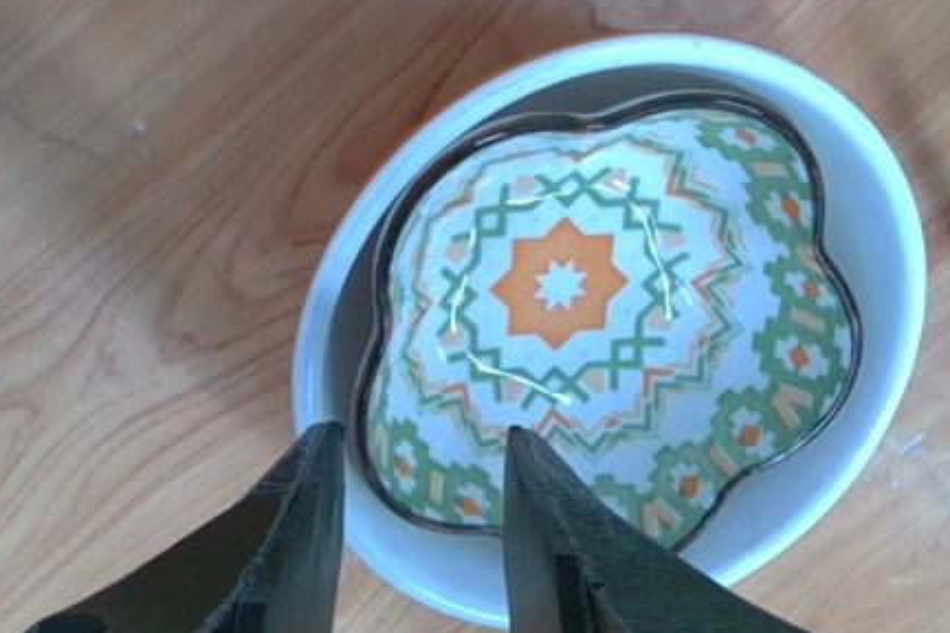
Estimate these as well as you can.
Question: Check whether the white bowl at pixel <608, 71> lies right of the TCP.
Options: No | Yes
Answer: Yes

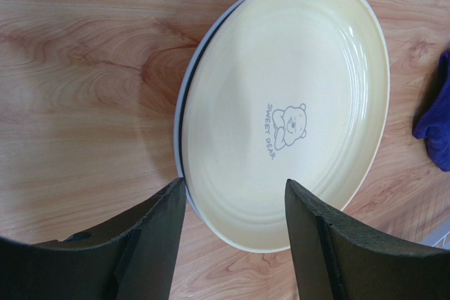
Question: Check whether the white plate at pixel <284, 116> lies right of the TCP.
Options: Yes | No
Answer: Yes

